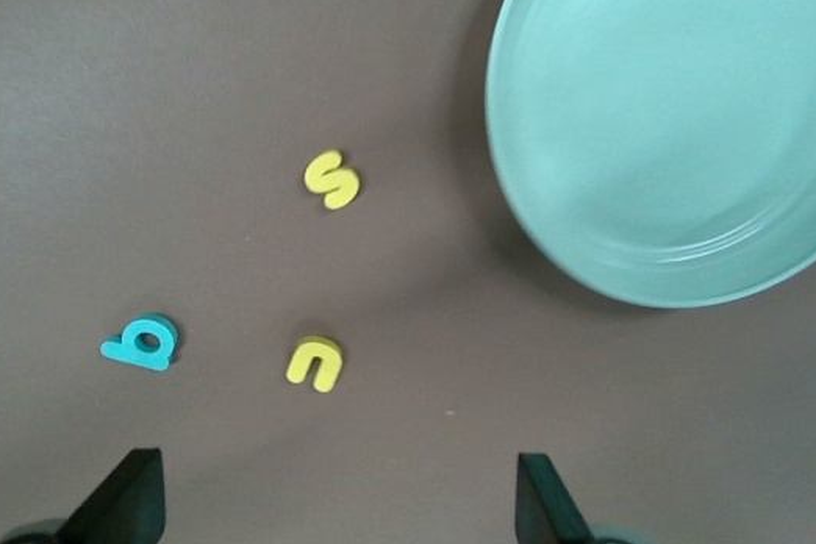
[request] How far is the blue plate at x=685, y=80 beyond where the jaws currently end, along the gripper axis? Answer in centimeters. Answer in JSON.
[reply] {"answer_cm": 12.5}
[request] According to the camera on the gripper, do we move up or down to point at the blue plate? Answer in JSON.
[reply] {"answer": "up"}
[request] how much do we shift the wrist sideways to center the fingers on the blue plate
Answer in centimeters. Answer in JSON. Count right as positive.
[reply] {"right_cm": 15.0}
